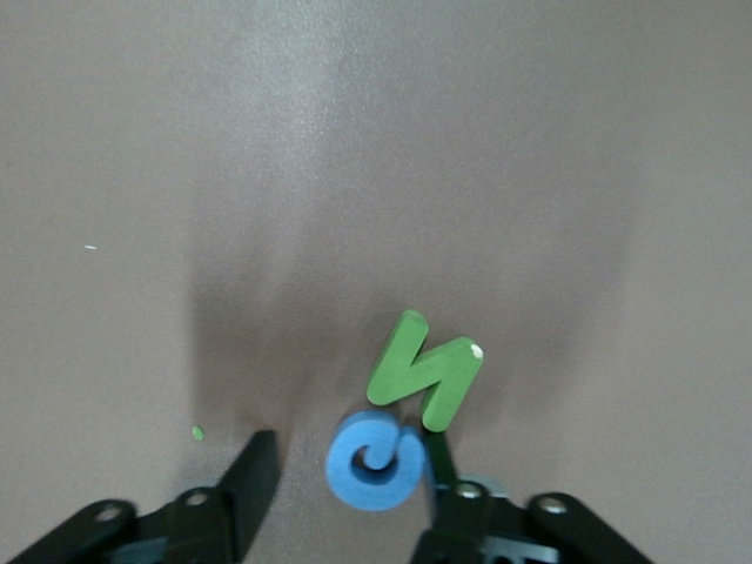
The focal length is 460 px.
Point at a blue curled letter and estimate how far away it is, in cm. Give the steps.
Location: (377, 484)
Edges: (332, 440), (417, 483)
Size in pixels = √((417 - 332)² + (483 - 440)²) = 95 px
Physical size ≈ 3.0 cm
Distance = focal length × physical size / size in pixels = 460 × 3.0 / 95 = 14.5 cm
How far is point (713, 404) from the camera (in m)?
0.160
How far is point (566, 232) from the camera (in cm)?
15.1
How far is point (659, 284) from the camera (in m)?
0.154
